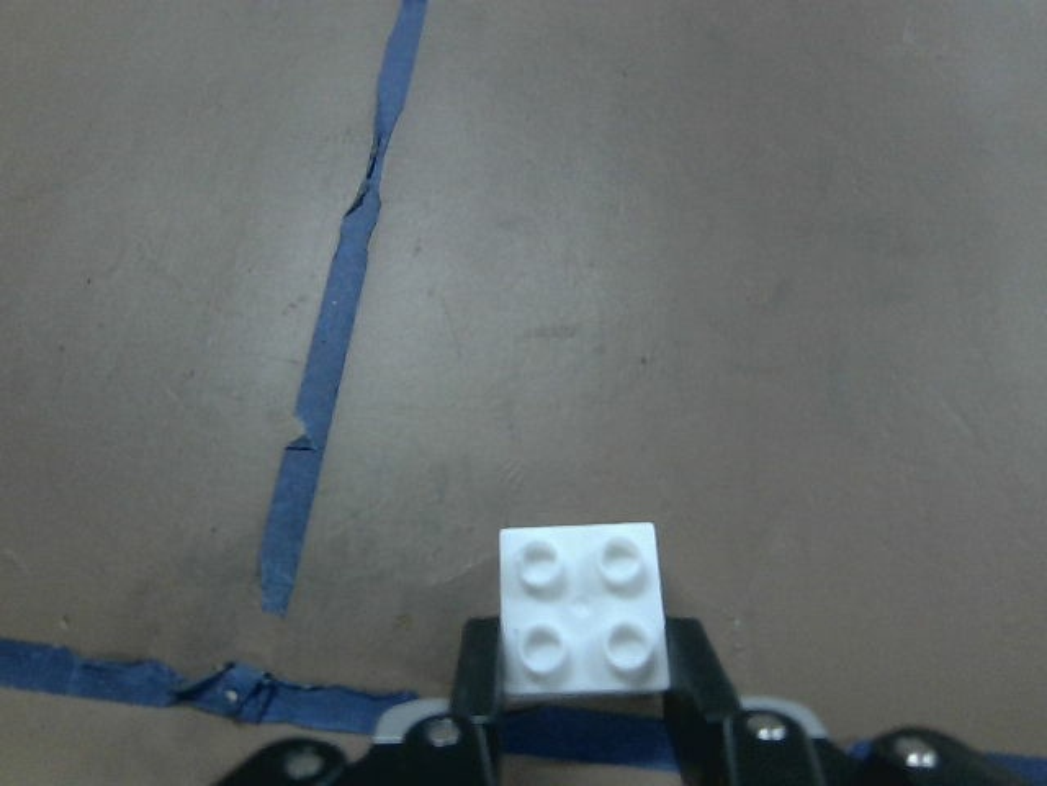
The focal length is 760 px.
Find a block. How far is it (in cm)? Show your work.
Location: (583, 618)
Edges: (579, 527), (587, 693)
Apparent span = √((587 − 579)² + (693 − 527)²) = 166 px
Real span ≈ 3.1 cm
Distance from the camera = focal length × real span ÷ apparent span = 760 × 3.1 ÷ 166 = 14.2 cm
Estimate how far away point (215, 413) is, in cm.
19.2
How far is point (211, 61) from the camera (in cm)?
24.3
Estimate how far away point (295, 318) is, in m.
0.202
